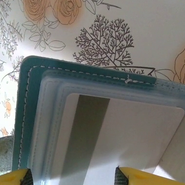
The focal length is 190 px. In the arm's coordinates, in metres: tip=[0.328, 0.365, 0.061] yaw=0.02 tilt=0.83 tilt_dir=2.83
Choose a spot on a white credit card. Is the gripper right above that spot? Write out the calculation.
White credit card: at (109, 133)
Spot straight below the gripper: (74, 176)
Error right in the picture ≈ 0.013 m
Error up in the picture ≈ 0.024 m
Picture right, in the arm's axes = (cos(yaw), sin(yaw)) = (cos(0.02), sin(0.02)) = (1.000, 0.020)
Picture up, in the arm's axes = (-sin(yaw), cos(yaw)) = (-0.020, 1.000)
Move = error right × picture right + error up × picture up = 0.013 × (1.000, 0.020) + 0.024 × (-0.020, 1.000) = (0.013, 0.024) m
Goal = tip + move = (0.328, 0.365) + (0.013, 0.024) = (0.341, 0.389) m
Distance to move = √(0.013² + 0.024²) = 0.027 m
Lined up (within 0.02 m)? 0.027 ≥ 0.02, so no
